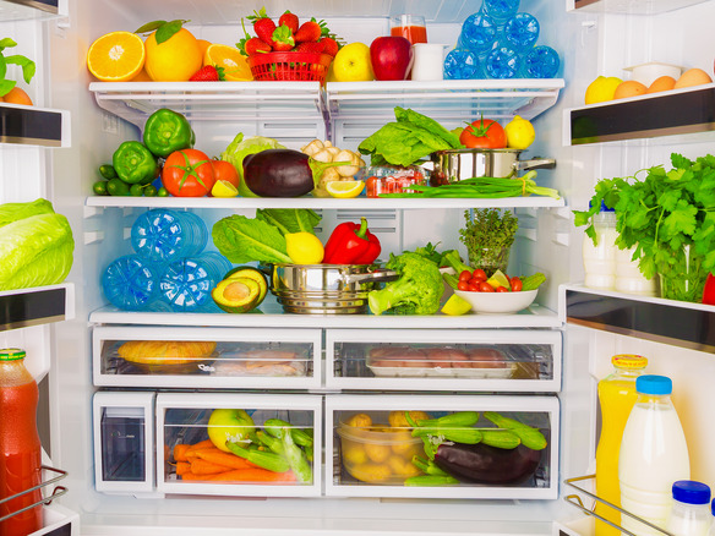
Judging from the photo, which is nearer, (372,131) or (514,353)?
(514,353)

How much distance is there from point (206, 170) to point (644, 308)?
1366mm

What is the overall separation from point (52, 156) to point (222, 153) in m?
0.81

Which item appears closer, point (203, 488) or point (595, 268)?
point (595, 268)

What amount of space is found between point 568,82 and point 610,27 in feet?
0.88

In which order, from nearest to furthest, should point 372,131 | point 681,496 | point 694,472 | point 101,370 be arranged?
point 681,496 < point 694,472 < point 101,370 < point 372,131

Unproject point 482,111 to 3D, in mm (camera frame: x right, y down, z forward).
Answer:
(458, -573, 2551)

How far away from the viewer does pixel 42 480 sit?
5.84ft

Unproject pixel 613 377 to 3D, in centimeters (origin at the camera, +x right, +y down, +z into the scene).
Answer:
(63, 27, 175)

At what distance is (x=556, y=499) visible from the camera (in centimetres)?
219

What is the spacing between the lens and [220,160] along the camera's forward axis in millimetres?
2313

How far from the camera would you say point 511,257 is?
9.15 ft

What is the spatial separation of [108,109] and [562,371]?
1686 millimetres

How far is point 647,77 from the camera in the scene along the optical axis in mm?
1681

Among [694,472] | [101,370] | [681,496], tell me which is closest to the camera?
[681,496]

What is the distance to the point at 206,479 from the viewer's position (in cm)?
216

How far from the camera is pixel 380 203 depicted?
2.10 meters

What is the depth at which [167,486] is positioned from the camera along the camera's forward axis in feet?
7.01

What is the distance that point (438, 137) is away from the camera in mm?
2232

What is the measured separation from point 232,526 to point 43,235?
1.07 metres

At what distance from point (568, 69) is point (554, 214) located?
17.4 inches

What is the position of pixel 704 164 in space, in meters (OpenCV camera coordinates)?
(0.69, -0.21, 1.41)

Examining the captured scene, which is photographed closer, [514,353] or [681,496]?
[681,496]
